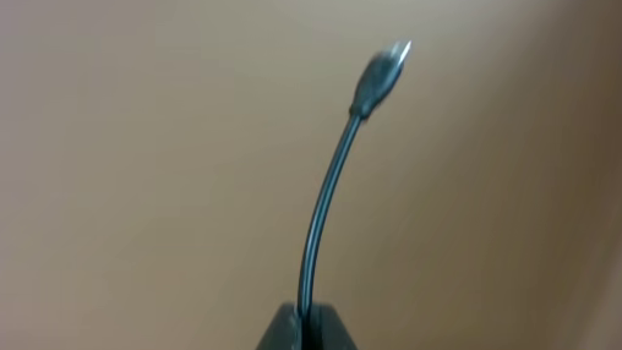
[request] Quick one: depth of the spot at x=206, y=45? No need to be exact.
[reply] Estimated at 25 cm.
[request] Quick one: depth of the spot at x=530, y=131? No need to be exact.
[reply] Estimated at 34 cm.
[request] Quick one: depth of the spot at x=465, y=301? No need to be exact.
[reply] Estimated at 38 cm.
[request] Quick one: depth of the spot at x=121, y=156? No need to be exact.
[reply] Estimated at 26 cm.
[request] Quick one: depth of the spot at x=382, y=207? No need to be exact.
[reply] Estimated at 32 cm.
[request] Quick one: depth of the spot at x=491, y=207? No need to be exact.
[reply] Estimated at 35 cm.
